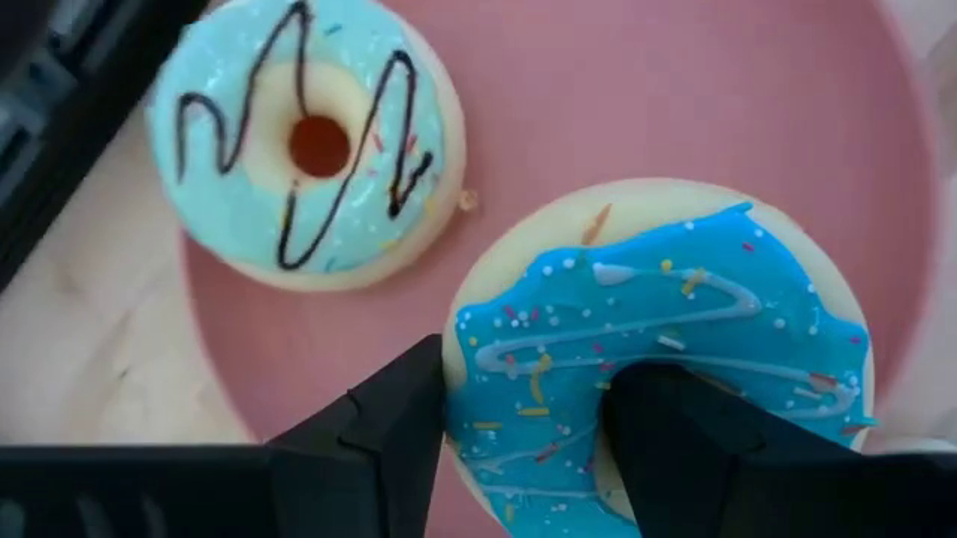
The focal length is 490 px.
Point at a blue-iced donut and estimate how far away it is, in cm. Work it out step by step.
Location: (657, 344)
Endpoints: (448, 427), (840, 272)
Apparent size = √((840 - 448)² + (427 - 272)²) = 422 px
Physical size ≈ 7.3 cm
Depth = focal length × physical size / apparent size = 490 × 7.3 / 422 = 8.5 cm
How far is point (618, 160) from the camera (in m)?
0.143
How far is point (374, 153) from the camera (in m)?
0.126
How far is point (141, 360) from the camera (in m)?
0.182
